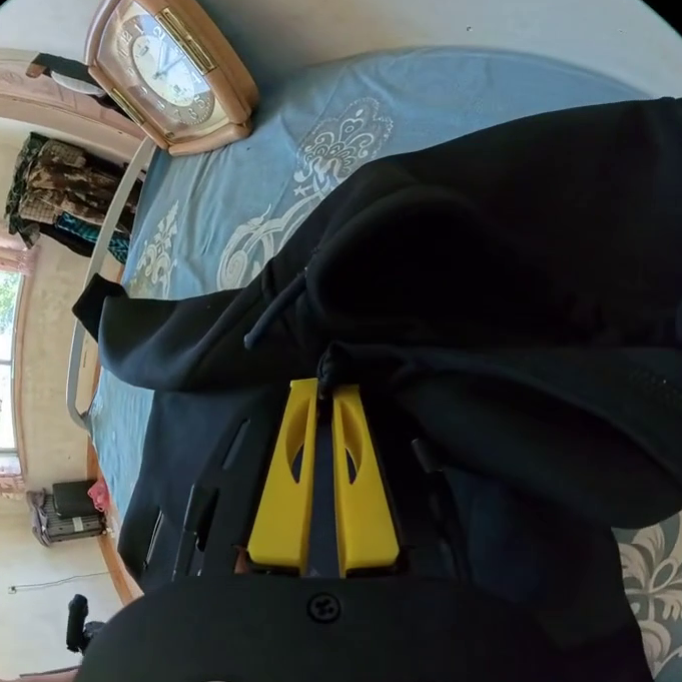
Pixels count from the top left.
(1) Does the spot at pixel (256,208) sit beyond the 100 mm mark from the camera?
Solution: yes
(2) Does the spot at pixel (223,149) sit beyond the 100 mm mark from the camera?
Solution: yes
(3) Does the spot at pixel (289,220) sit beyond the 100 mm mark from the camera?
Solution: yes
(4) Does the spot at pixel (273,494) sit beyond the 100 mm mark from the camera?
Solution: no
